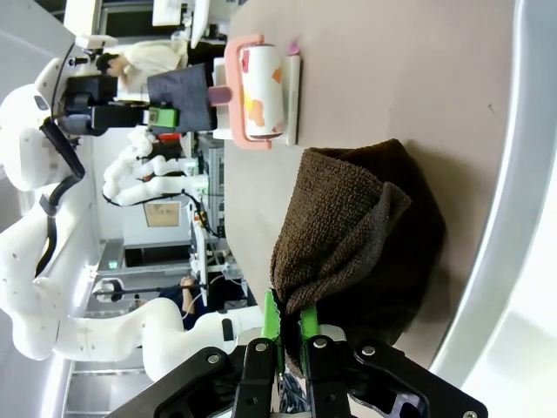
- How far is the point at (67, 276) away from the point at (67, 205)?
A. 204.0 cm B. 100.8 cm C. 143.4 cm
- B.
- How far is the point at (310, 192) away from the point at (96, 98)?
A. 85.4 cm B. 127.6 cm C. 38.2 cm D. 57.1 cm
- C.
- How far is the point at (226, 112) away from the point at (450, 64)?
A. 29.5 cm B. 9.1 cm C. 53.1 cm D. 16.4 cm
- A.
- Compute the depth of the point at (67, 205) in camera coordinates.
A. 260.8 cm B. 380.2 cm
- B.
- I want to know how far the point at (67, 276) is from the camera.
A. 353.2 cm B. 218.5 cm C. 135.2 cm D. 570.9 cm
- A.
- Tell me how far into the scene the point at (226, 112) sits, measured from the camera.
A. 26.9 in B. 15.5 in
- B.
